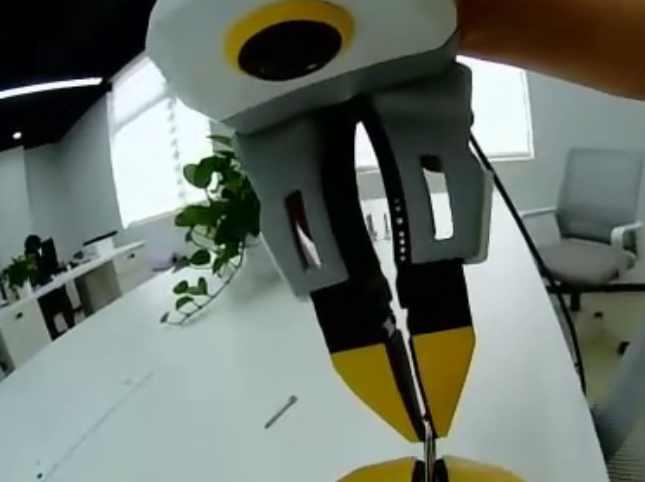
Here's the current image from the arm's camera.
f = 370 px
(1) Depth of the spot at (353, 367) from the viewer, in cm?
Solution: 12 cm
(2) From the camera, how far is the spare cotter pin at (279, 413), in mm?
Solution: 340 mm
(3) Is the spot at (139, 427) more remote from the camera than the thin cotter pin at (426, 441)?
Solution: yes
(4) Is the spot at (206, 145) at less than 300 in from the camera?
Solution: yes
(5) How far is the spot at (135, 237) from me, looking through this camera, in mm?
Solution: 3635 mm
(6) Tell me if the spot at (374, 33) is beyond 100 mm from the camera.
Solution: no
